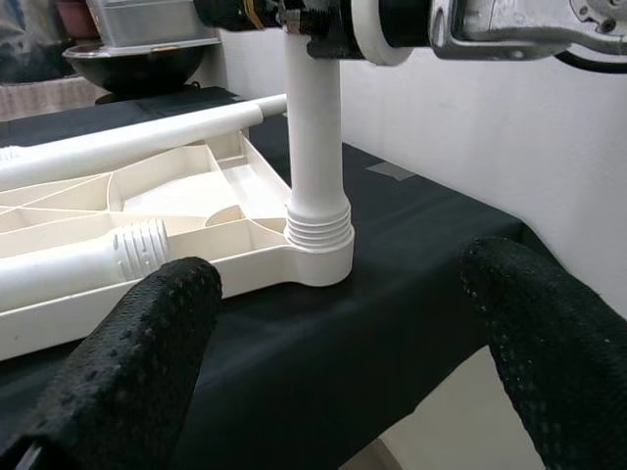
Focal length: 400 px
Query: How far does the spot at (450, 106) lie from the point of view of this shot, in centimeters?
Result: 42 cm.
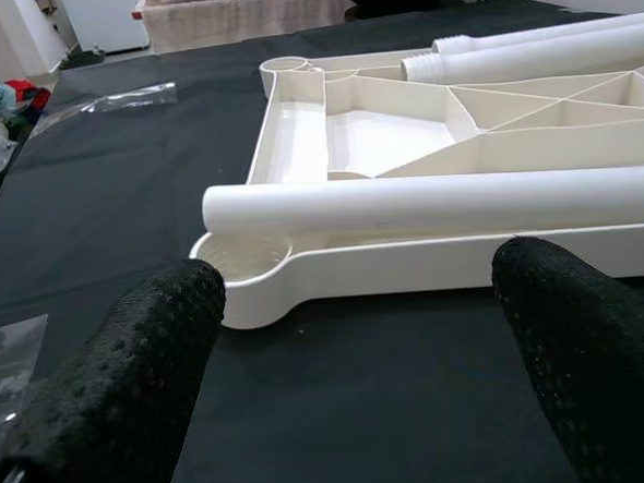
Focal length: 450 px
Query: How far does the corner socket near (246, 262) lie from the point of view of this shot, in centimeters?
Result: 23 cm.
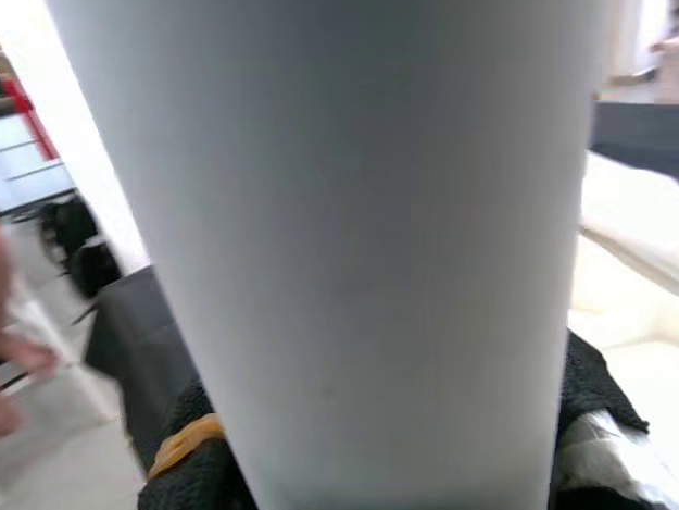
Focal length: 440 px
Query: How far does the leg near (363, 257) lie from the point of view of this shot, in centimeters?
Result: 4 cm.
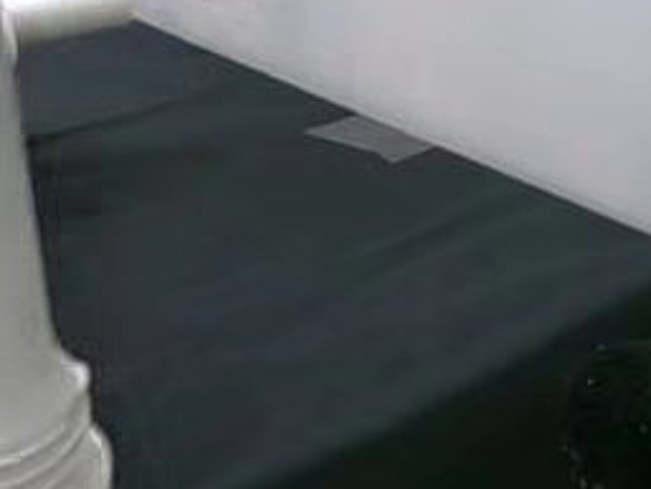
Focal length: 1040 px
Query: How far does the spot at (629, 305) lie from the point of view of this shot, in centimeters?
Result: 37 cm.
